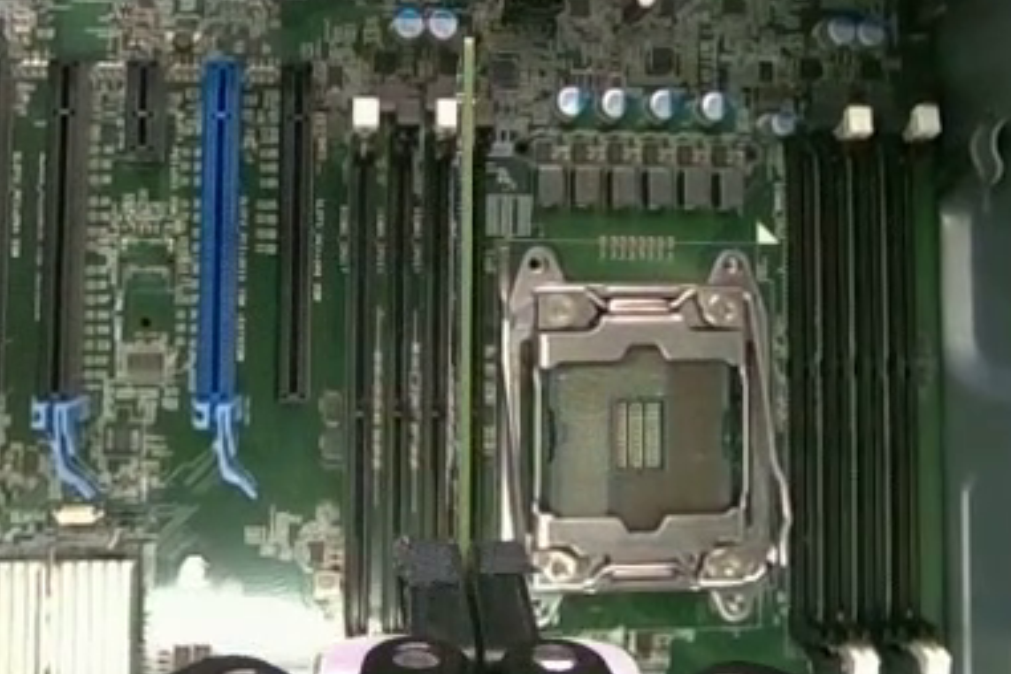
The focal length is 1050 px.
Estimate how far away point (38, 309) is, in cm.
27.9
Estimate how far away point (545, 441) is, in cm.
28.7
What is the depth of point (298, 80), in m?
0.283
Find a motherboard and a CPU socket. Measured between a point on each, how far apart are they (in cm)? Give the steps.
Motherboard: pixel (229, 258), depth ≈ 28.2 cm
CPU socket: pixel (635, 423), depth ≈ 29.0 cm
Difference across the image ≈ 12.0 cm
Depth difference = 29.0 − 28.2 = 0.8 cm
Distance = √(difference across the image² + depth difference²) = √(12.0² + 0.8²) = 12.0 cm
